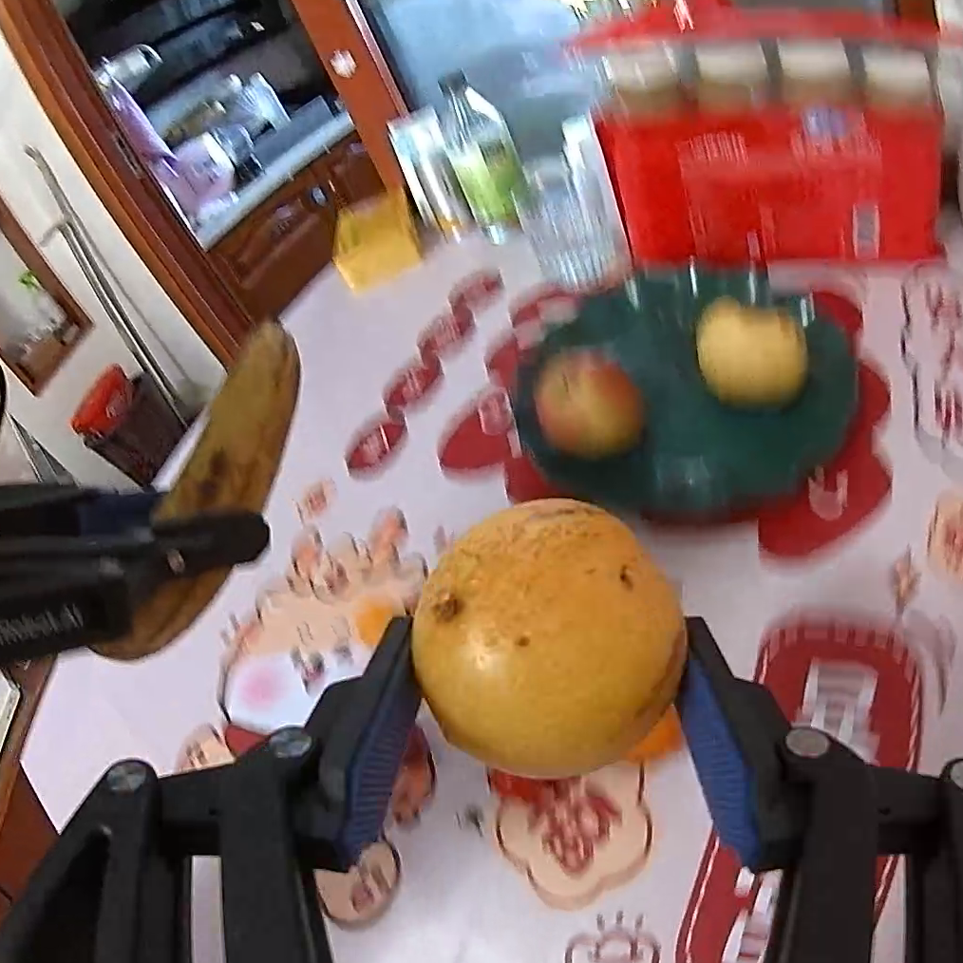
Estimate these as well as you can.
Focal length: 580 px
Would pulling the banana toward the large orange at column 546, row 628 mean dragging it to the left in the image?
no
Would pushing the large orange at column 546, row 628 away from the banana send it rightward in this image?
yes
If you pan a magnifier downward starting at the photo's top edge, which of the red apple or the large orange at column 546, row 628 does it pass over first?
the red apple
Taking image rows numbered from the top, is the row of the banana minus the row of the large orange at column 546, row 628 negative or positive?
negative
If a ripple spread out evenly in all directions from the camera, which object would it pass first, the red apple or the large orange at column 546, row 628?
the large orange
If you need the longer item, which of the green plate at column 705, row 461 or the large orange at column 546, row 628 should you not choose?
the large orange
